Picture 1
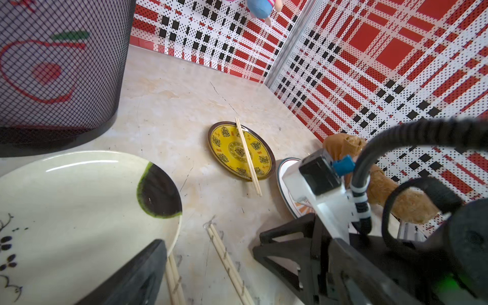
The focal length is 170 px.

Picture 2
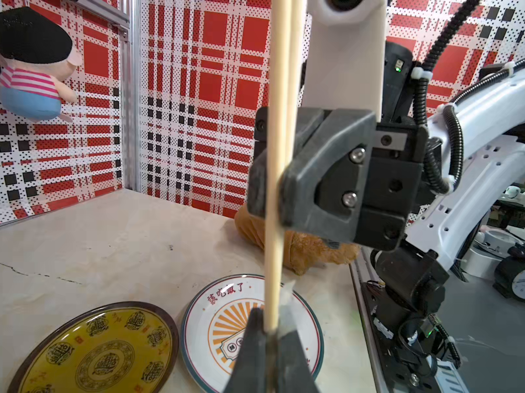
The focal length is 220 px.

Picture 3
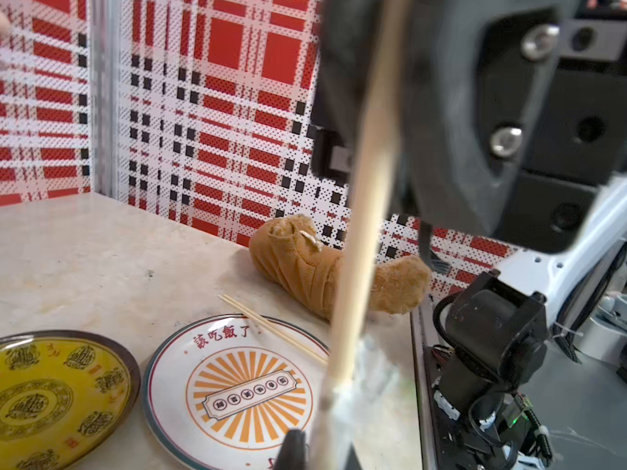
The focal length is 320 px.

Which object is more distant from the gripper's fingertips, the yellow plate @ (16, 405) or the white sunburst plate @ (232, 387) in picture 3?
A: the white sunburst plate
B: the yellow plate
B
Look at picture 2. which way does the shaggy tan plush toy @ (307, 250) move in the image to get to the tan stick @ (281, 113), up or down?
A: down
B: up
B
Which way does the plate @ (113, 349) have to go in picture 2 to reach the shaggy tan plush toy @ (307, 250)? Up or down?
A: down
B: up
B
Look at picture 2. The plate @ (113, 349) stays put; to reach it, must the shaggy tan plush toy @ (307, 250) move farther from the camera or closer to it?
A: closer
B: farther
A
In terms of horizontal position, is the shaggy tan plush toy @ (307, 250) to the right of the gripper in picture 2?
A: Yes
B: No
A
